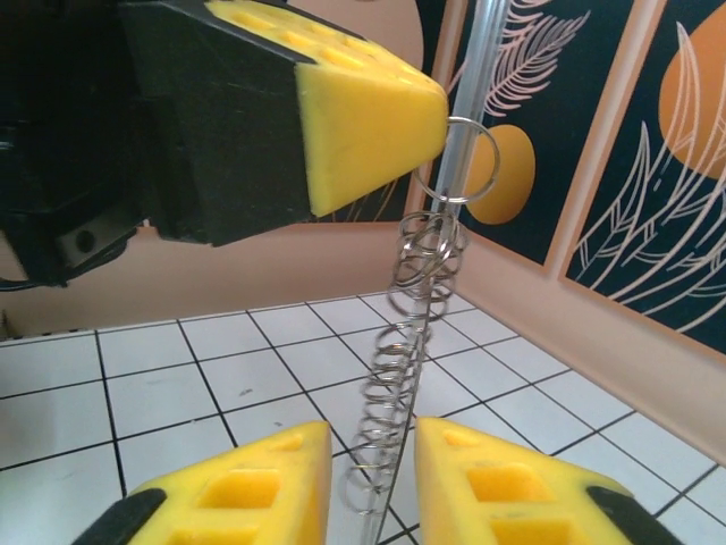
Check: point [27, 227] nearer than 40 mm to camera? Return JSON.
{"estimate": false}
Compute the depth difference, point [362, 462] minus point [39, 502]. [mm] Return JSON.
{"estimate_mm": 93}
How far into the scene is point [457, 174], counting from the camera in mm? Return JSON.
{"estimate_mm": 863}
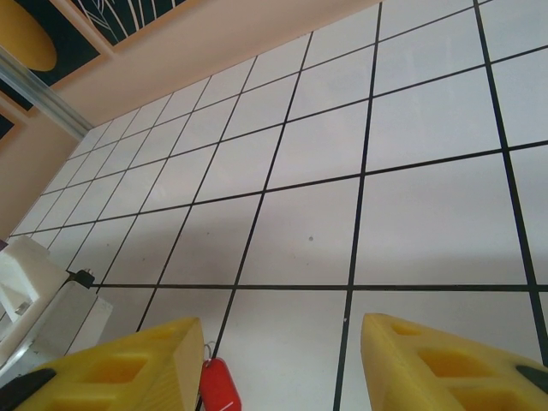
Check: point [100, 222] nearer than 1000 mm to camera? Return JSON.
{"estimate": true}
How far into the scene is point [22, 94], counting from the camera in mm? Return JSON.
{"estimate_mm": 765}
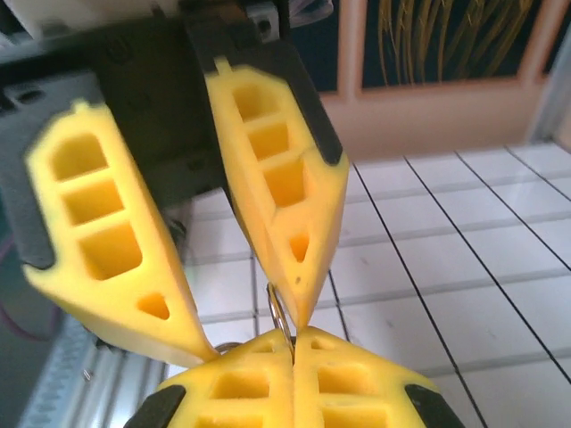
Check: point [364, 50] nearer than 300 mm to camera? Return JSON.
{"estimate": false}
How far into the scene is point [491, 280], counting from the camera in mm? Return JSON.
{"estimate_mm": 438}
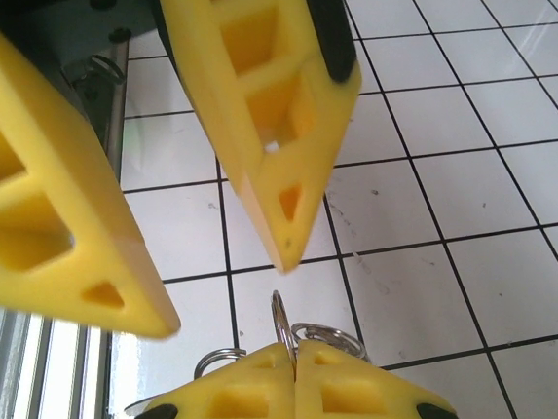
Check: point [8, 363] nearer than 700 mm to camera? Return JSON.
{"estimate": true}
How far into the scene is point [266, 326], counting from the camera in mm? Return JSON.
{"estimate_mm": 312}
